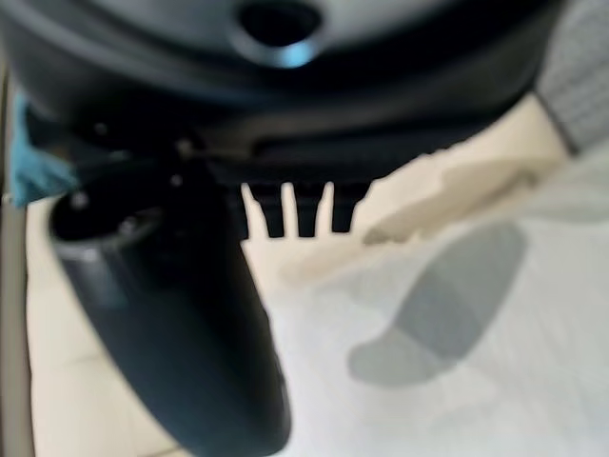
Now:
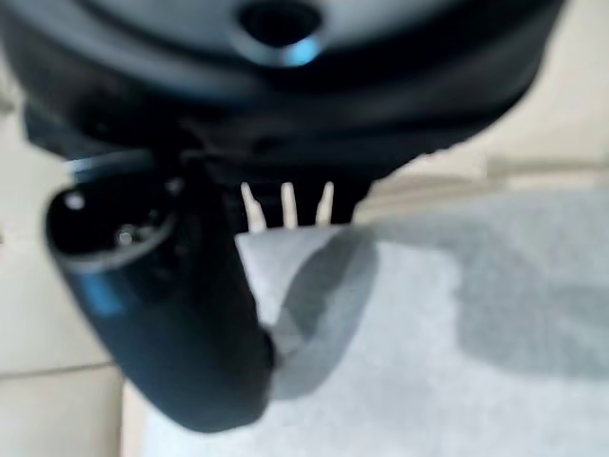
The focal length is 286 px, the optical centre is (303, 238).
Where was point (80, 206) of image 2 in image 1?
on the gripper
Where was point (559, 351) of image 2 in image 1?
[443, 379]
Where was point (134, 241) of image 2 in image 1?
on the gripper
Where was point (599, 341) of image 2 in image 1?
[468, 369]
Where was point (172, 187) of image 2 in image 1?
on the gripper
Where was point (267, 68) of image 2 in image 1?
on the gripper
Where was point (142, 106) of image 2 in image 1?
on the gripper
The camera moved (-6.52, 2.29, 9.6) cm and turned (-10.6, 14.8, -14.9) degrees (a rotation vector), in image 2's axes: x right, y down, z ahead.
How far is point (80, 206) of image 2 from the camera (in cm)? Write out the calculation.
Same point in image 1: it moves with the camera, so can't triangulate
Estimated depth ≈ 5.1 cm
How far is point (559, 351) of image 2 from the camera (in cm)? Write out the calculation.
Same point in image 1: (443, 379)
Lens distortion: small
With the camera's turn undone = (443, 379) rotated by (10.6, -14.8, 14.9) degrees = (326, 329)
Shift in x = 326 − 559 = -233 px
Pixels from centre = 326 − 303 = 23 px
Depth = (focal length × move right − pixels from centre × move ahead) ÷ shift = (286 × (-6.52) − 23 × 9.6) ÷ (-233) = (-1864.72 − 220.8) ÷ (-233) = -2085.52 ÷ (-233) = 9.0 cm
